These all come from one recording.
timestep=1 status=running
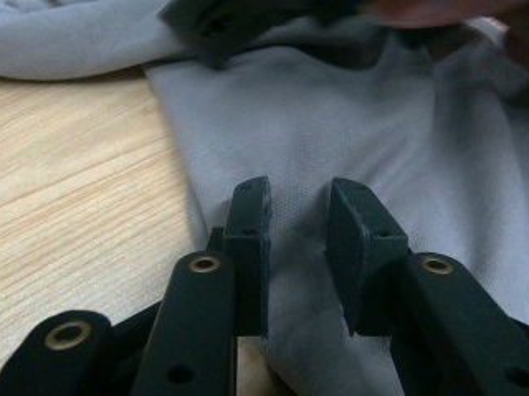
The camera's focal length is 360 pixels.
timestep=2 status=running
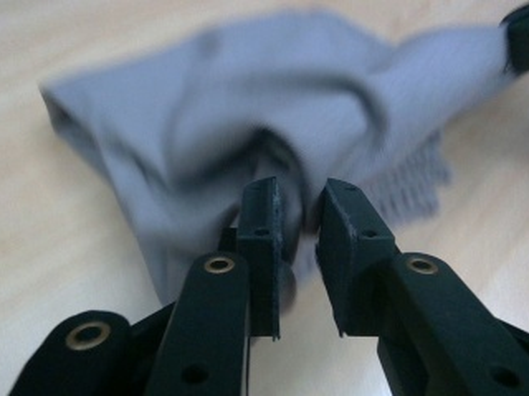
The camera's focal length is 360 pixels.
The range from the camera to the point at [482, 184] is 21 centimeters.
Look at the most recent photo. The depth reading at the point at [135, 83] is 20 centimeters.
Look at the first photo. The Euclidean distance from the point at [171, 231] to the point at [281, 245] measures 4 centimeters.
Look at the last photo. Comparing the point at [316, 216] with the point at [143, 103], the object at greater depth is the point at [143, 103].
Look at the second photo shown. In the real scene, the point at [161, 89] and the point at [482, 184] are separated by 19 centimeters, point to point.
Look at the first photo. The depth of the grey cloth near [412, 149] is 12 centimeters.
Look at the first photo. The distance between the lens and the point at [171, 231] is 11 centimeters.
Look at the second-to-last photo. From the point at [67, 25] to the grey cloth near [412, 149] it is 12 centimeters.
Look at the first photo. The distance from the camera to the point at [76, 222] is 12 centimeters.
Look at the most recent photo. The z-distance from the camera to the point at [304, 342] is 15 centimeters.
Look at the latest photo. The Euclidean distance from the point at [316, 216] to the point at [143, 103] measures 12 centimeters.
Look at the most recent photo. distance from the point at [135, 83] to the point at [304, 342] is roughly 16 centimeters
